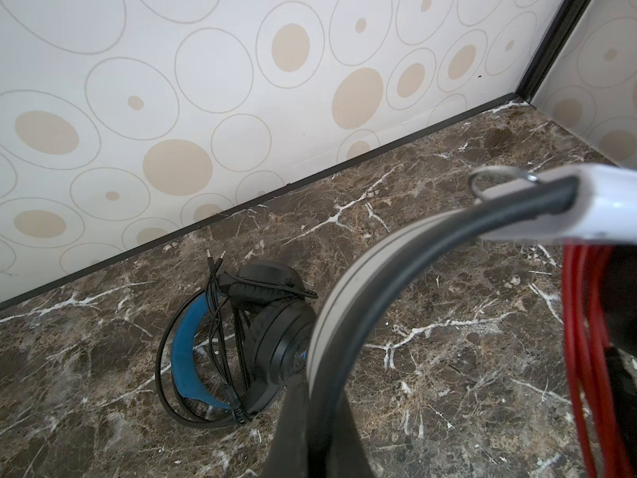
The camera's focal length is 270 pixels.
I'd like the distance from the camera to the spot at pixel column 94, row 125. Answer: approx. 13.7 in
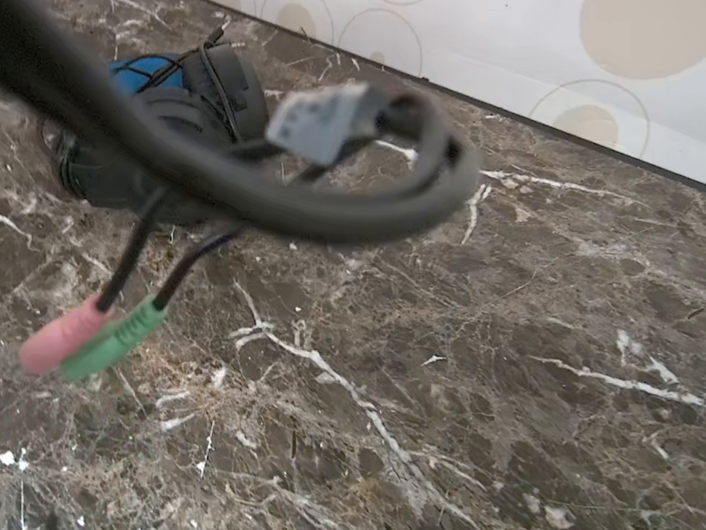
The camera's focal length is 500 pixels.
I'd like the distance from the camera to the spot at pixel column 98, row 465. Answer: approx. 11.6 in
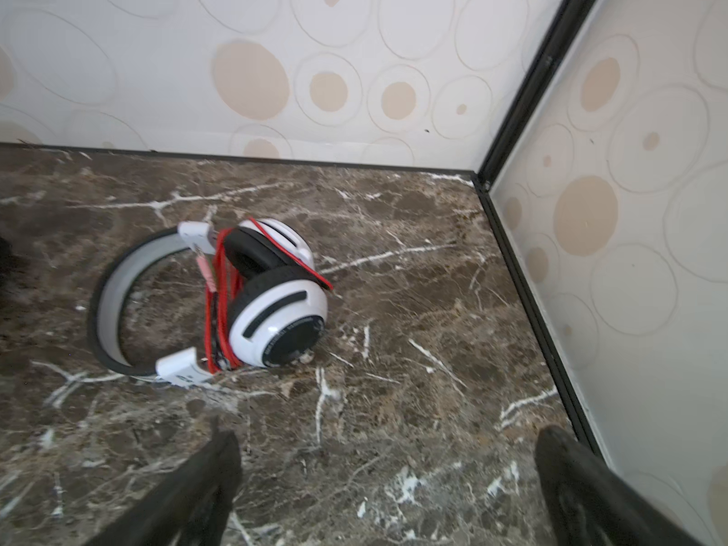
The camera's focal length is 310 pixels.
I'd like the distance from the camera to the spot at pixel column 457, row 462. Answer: approx. 12.2 in
